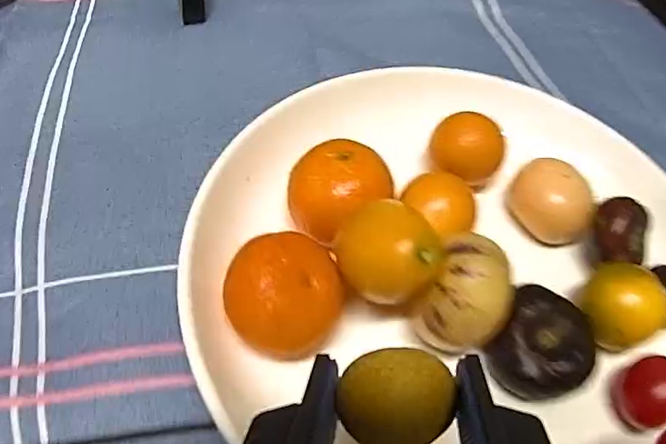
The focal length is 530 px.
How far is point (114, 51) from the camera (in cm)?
29.6
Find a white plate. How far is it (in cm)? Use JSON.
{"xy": [259, 137], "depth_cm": 22.3}
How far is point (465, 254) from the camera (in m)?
0.184
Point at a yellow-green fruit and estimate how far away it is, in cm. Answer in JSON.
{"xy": [395, 400], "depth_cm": 10.8}
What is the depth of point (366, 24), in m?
0.342
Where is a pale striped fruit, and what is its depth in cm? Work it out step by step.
Pixel: (464, 304)
Edges: (433, 279), (510, 315)
Span in pixels = √((510 - 433)² + (315 - 279)²) = 85 px
Physical span ≈ 3.1 cm
Distance = focal length · physical span / span in pixels = 530 · 3.1 / 85 = 19.3 cm
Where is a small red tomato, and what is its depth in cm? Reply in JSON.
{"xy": [651, 391], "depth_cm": 18.4}
